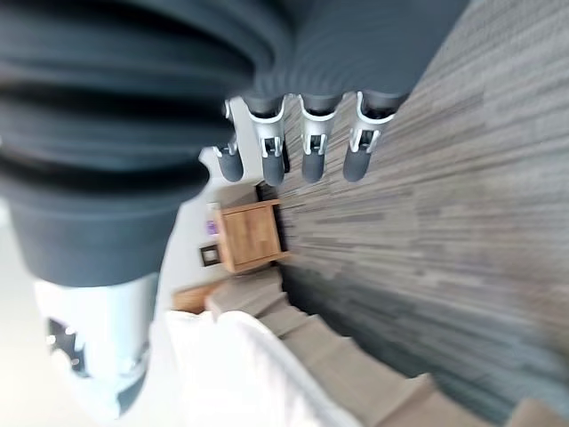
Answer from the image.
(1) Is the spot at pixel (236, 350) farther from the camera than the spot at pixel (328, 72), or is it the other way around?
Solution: the spot at pixel (236, 350)
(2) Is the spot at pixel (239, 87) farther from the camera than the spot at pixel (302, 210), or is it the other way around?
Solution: the spot at pixel (302, 210)
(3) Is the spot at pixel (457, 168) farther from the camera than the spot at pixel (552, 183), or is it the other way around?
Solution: the spot at pixel (457, 168)
